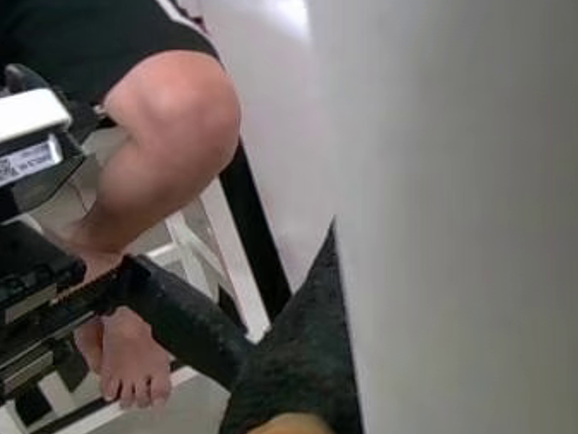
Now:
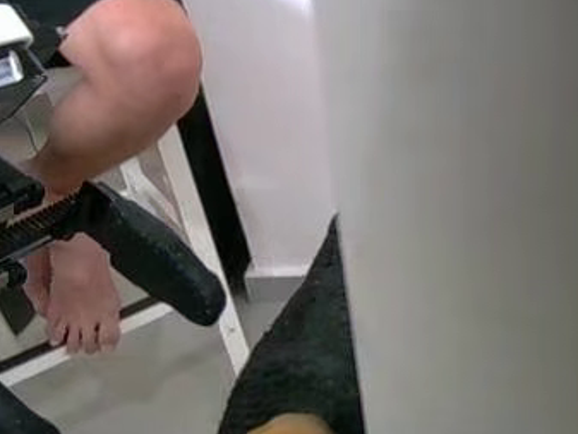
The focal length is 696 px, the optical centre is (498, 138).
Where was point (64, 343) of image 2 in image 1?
[117, 399]
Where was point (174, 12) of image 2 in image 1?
[212, 68]
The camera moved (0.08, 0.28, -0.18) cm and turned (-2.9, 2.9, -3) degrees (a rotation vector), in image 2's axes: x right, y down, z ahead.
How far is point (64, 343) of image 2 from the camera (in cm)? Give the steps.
In image 1: (117, 399)
Lens distortion: small
Corrected for the turn = (117, 399) rotated by (2.9, -2.9, 3) degrees = (64, 345)
Disparity in y = 345 - 343 = 2 px, too small to triangulate
Depth by eye ~ 88.4 cm
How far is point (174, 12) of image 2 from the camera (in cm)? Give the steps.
In image 1: (212, 68)
Lens distortion: small
Corrected for the turn = (212, 68) rotated by (2.9, -2.9, 3) degrees = (173, 14)
Disparity in y = 14 - 12 = 2 px, too small to triangulate
Depth by eye ~ 77.3 cm
